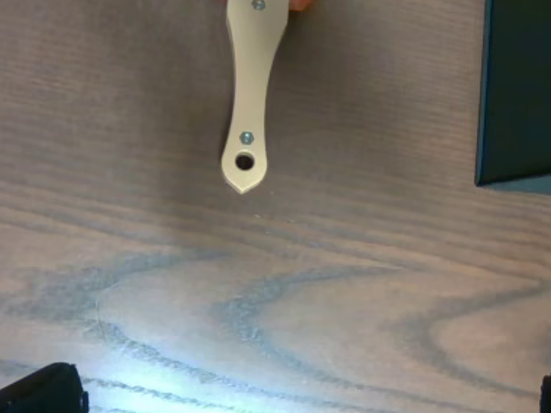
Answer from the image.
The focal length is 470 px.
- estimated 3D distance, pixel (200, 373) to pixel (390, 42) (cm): 22.8
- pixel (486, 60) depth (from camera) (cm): 29.6
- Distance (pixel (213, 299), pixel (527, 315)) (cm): 20.1
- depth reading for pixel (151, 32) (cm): 27.5
